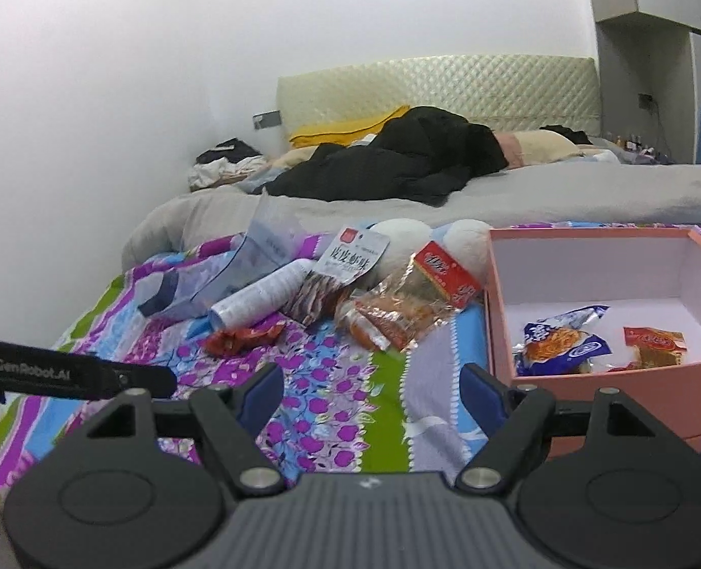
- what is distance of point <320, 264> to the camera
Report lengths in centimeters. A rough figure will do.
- 62cm, roughly.
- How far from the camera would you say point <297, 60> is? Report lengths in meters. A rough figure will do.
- Estimated at 1.89m.
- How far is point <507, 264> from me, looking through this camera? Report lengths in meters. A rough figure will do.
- It's about 0.49m away.
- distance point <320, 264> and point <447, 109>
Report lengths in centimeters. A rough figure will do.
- About 157cm.
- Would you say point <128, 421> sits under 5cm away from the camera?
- no
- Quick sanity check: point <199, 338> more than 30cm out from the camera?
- yes
